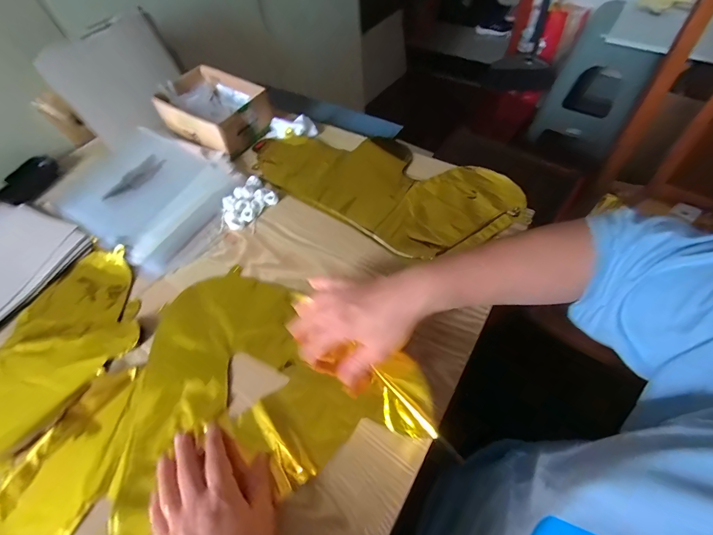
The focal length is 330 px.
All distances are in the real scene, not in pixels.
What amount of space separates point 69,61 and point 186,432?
63.2 cm

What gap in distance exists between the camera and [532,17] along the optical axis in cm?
169.0

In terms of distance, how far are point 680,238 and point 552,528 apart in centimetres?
23.0

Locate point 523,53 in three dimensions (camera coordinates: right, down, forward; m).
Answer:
(0.867, -1.112, 1.734)

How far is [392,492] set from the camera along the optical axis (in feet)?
1.038

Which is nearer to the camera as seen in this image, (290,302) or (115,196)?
(290,302)

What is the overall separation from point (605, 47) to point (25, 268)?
209.0cm

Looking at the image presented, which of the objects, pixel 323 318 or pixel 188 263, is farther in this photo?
pixel 188 263

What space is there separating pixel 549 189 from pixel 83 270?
1139mm

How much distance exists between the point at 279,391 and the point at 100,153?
0.589m

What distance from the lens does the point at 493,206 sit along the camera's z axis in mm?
501

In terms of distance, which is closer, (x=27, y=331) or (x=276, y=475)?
(x=276, y=475)

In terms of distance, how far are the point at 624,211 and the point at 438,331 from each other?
8.54 inches

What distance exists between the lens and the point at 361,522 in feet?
1.007

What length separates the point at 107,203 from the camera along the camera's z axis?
1.769 feet

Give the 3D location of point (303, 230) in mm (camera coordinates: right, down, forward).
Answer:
(-81, -55, 505)

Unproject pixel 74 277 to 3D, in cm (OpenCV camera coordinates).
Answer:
(-40.5, 1.4, 48.0)

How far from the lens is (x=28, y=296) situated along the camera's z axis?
0.479 metres

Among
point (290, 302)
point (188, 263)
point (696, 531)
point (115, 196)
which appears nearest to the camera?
point (696, 531)

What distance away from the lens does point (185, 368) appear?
0.398m

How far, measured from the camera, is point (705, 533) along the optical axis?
16.6 cm

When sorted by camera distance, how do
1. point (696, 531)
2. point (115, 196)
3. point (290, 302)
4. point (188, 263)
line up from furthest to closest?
point (115, 196) → point (188, 263) → point (290, 302) → point (696, 531)

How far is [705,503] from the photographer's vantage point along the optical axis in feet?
0.558
